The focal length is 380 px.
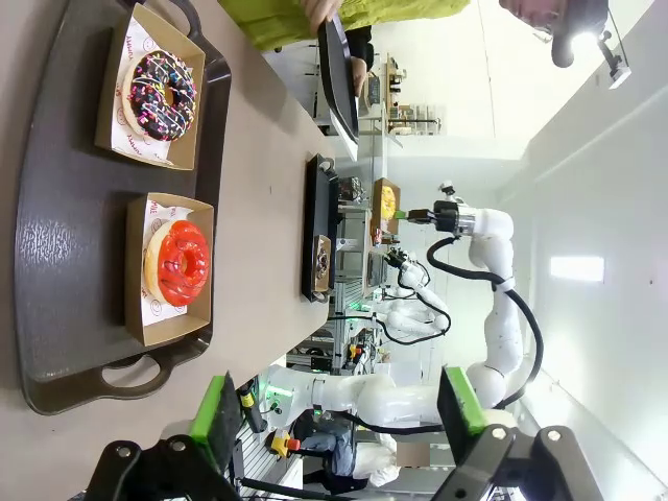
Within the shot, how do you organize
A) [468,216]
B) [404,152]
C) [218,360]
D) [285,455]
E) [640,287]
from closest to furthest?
[218,360] < [468,216] < [285,455] < [640,287] < [404,152]

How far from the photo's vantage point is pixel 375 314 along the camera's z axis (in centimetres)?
284.9

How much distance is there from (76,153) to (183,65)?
0.148 m

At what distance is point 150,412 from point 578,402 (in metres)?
3.157

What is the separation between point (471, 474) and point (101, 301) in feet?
1.104

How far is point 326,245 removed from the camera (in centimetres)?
104.6

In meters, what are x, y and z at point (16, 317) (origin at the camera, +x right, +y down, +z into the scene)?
(-0.232, 0.045, 0.204)

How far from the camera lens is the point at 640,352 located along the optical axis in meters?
1.751

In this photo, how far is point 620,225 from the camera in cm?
210.9

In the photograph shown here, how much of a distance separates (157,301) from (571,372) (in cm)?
329.6

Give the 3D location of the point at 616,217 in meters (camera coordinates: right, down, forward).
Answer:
(2.030, -0.273, 2.169)

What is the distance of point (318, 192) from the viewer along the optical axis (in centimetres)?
103.1

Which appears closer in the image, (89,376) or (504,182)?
(89,376)

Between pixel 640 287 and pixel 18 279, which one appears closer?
pixel 18 279

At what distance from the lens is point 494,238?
3.205 feet

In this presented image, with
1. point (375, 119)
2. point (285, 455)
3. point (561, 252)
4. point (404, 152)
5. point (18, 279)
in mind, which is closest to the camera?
point (18, 279)

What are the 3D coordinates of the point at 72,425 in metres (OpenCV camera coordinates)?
(-0.233, 0.151, 0.256)

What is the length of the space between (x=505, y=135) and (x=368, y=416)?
4109 millimetres

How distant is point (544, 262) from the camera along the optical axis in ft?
11.378

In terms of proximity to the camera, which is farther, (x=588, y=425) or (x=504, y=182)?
(x=504, y=182)

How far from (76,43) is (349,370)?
8.796 feet

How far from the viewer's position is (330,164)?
115.6 centimetres

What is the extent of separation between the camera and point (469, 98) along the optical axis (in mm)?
4114
